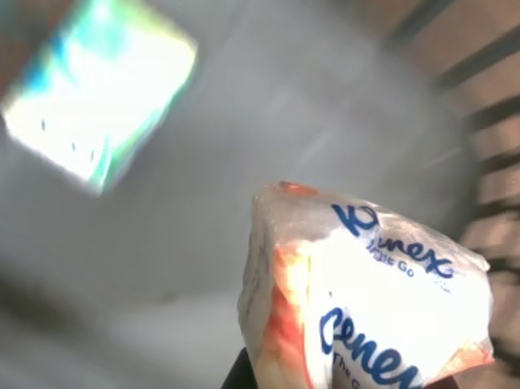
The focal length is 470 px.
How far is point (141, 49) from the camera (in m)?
0.224
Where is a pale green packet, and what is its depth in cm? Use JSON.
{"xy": [84, 108], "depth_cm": 21.8}
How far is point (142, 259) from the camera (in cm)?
25.0
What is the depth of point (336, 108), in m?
0.275
